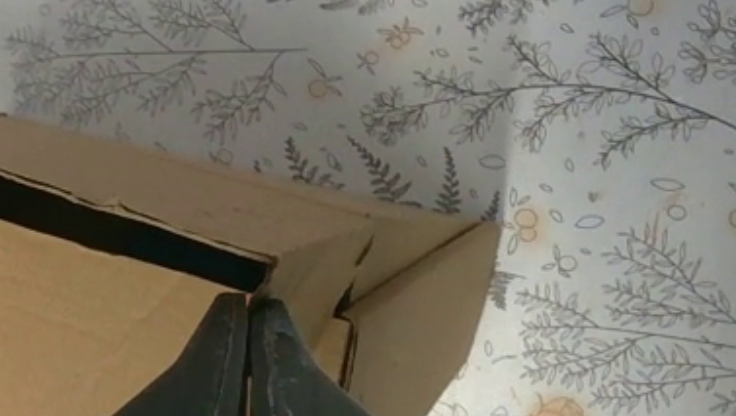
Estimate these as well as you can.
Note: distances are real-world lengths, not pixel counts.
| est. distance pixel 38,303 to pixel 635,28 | 0.248 metres. |
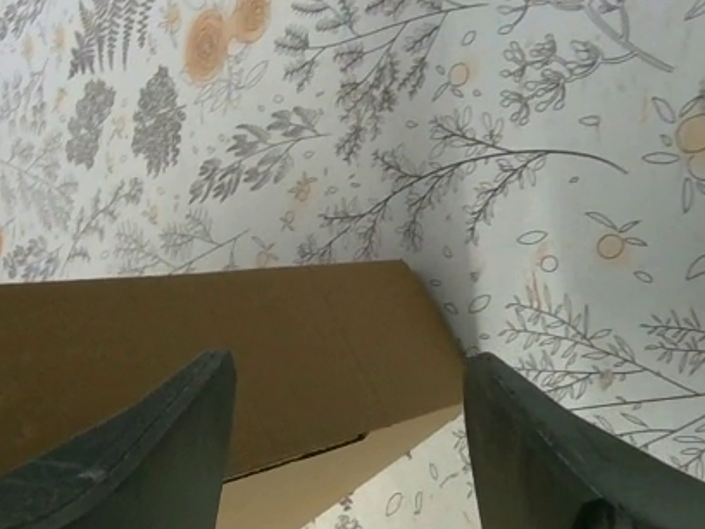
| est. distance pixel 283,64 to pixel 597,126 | 0.168 metres. |
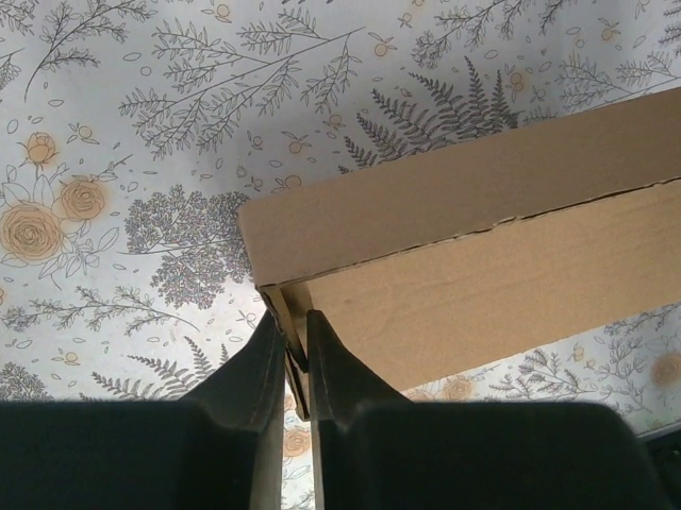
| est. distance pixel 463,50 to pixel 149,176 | 0.237 metres. |
